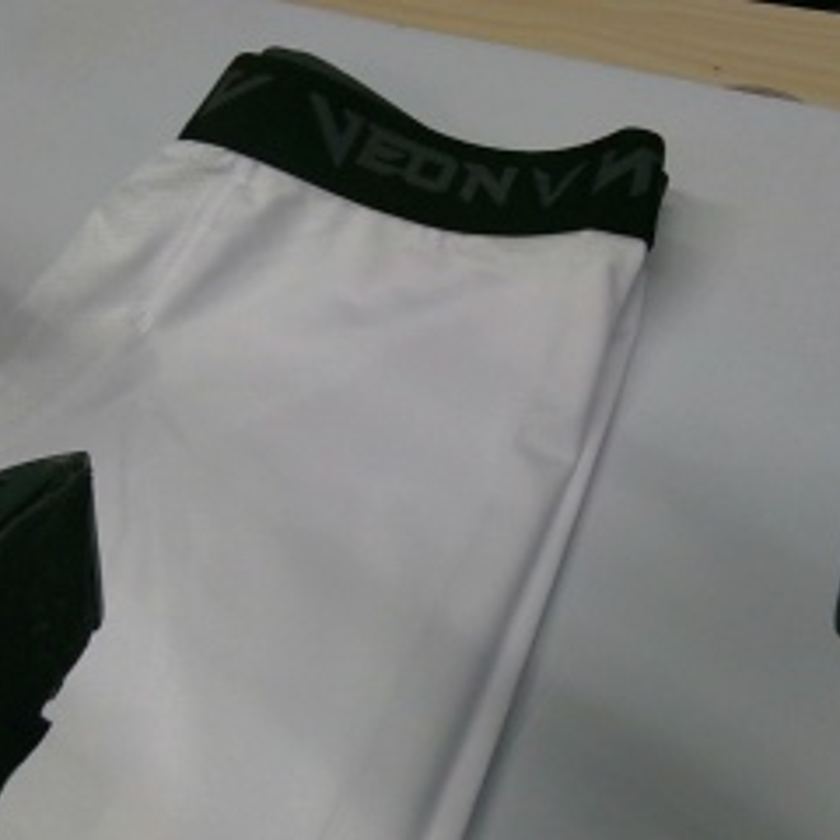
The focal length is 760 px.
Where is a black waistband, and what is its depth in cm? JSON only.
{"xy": [285, 113], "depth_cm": 23.1}
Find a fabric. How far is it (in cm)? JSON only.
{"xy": [323, 348], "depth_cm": 22.5}
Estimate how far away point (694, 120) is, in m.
0.258
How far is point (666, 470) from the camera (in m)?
0.183
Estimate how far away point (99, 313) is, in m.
0.248
